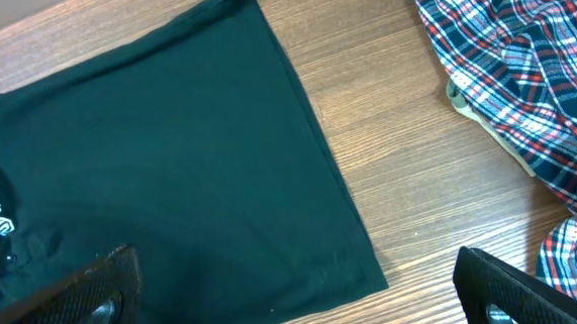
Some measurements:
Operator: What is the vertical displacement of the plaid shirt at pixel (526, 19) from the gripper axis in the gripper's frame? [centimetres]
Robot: Roughly 4.4 centimeters up.
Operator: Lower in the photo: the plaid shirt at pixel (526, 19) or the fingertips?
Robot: In the photo, the fingertips appear lower than the plaid shirt at pixel (526, 19).
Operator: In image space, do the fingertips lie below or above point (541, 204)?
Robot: In the photo, the fingertips are below point (541, 204).
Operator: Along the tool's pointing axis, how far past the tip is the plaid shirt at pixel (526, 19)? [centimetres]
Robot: I'd say 31.6 centimeters.
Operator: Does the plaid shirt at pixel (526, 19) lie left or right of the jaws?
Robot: Right for the plaid shirt at pixel (526, 19).
